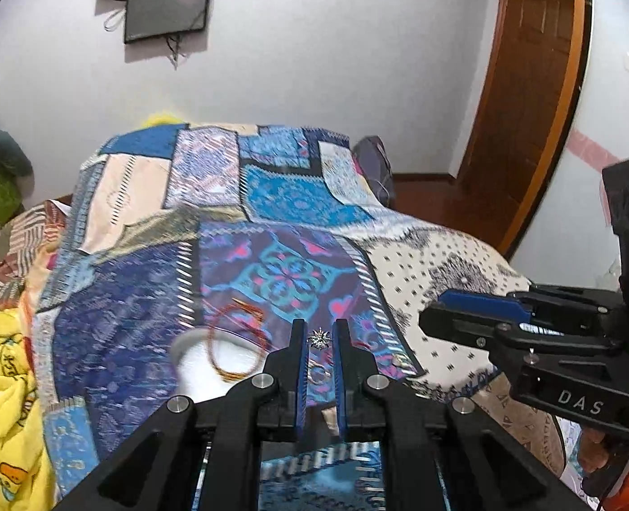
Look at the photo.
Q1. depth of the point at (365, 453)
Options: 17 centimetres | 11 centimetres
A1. 17 centimetres

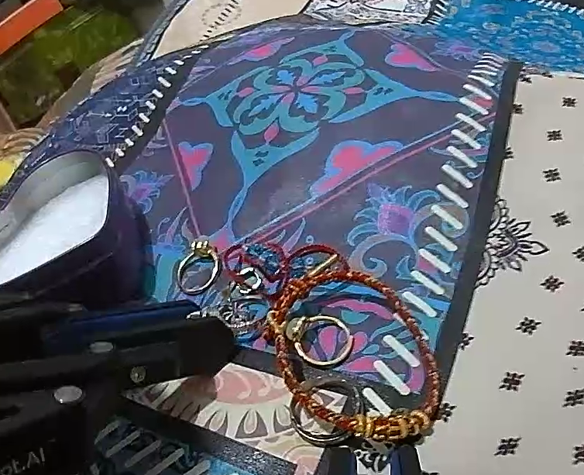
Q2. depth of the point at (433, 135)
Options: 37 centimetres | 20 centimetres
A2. 20 centimetres

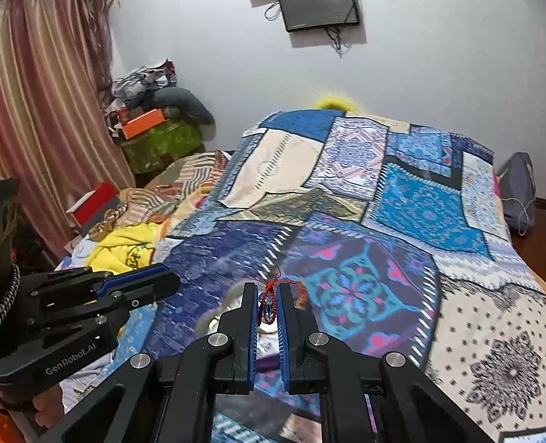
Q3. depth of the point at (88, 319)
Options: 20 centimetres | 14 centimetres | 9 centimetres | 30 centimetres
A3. 9 centimetres

